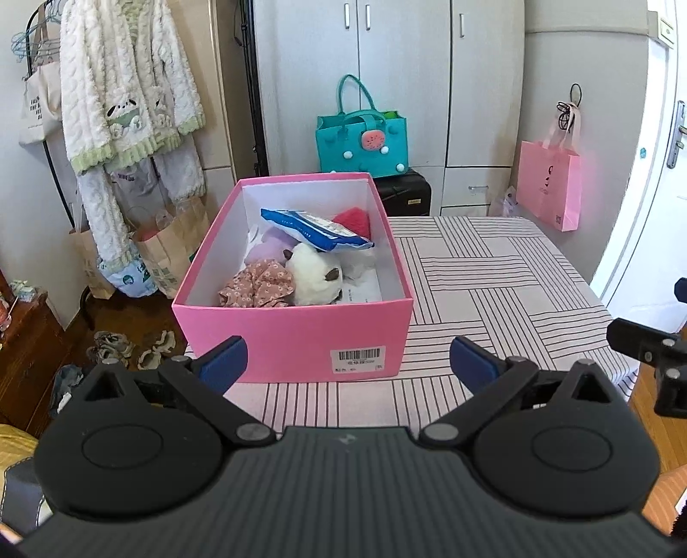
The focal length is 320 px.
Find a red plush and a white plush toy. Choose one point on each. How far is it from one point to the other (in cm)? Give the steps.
Red plush: at (356, 219), depth ≈ 48.3 cm
White plush toy: at (318, 277), depth ≈ 36.2 cm
Gap in the image plane ≈ 9.5 cm
Depth gap = 48.3 − 36.2 = 12.1 cm
Total distance = √(gap in the image plane² + depth gap²) = √(9.5² + 12.1²) = 15.4 cm
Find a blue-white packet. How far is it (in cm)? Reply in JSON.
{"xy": [325, 235], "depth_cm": 35.2}
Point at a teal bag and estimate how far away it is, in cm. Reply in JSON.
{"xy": [368, 140], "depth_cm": 93.7}
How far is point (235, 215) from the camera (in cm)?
43.6
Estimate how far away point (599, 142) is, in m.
0.698
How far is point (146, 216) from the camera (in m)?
1.294
